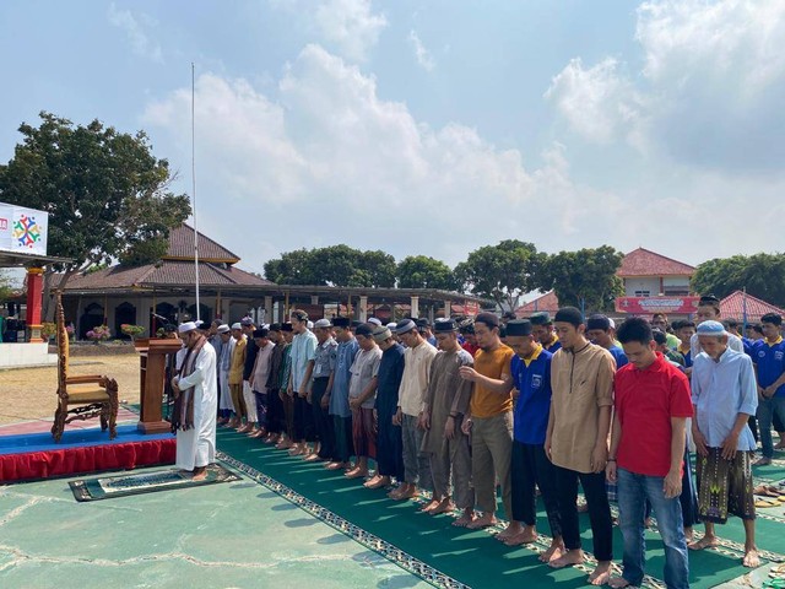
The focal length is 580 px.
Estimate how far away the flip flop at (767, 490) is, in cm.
543.2
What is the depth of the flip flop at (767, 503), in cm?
517.4
